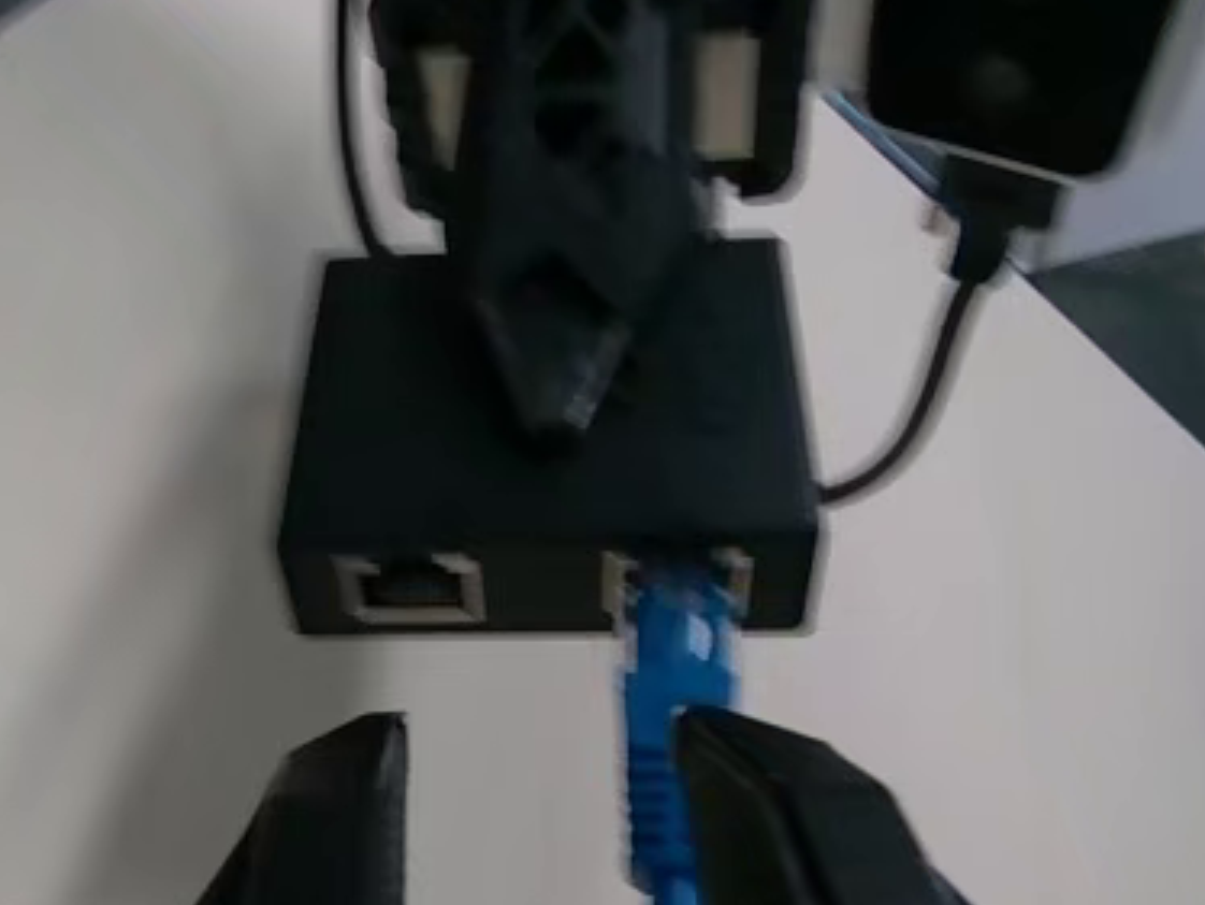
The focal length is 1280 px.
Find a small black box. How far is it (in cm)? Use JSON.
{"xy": [426, 520], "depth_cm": 13.0}
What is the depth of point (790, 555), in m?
0.13
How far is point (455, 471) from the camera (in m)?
0.13
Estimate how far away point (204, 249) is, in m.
0.30
